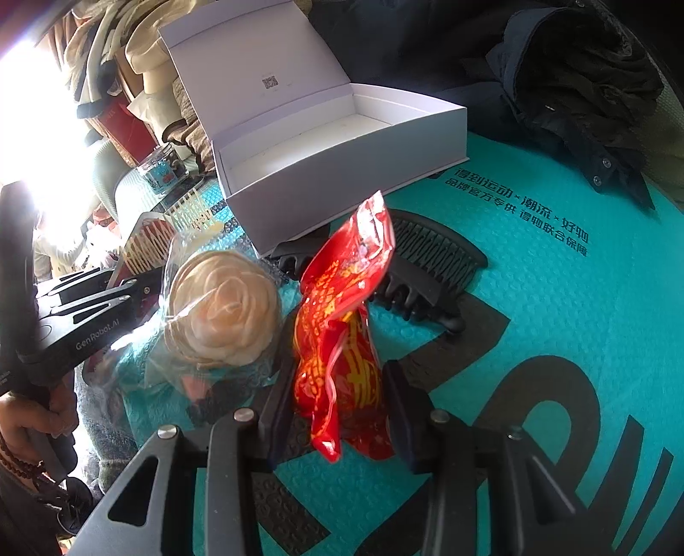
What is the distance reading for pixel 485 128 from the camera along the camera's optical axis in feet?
0.768

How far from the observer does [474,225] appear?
6.81 inches

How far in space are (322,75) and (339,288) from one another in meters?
0.375

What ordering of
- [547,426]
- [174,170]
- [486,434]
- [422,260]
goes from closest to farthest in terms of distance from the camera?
[486,434] → [547,426] → [422,260] → [174,170]

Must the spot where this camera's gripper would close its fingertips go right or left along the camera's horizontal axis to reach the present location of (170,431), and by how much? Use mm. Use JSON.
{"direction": "left", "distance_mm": 56}

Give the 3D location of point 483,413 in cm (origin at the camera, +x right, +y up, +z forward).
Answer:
(7.2, -5.9, 10.9)

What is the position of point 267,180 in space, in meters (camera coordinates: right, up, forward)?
(-0.048, 0.076, 0.157)

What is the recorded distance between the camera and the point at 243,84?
264 mm

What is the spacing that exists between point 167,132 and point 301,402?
2.016 ft

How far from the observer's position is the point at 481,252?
15.2cm

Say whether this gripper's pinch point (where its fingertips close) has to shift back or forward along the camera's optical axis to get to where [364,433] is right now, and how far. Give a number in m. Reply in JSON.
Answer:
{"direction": "back", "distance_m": 0.031}

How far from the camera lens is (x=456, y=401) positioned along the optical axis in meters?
0.116

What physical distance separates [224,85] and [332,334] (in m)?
0.390

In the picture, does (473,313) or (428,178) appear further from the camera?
(428,178)

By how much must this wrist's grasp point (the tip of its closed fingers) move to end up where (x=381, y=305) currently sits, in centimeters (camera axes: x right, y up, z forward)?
(2.3, 3.1, 2.2)

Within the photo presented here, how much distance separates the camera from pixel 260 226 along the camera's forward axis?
0.178m

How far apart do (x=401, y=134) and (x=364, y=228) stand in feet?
0.428

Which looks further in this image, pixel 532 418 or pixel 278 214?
pixel 278 214

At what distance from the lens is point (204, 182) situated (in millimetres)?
344

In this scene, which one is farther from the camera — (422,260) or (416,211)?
(416,211)

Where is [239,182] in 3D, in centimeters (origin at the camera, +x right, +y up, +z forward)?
(-12.4, 13.9, 28.5)

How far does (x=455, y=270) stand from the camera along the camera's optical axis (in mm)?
154

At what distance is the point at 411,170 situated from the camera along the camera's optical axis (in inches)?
7.93

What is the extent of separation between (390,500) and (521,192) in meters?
0.252

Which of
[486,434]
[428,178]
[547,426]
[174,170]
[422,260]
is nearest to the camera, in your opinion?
[486,434]

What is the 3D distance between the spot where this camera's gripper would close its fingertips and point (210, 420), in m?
0.088

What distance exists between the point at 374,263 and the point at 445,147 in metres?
0.185
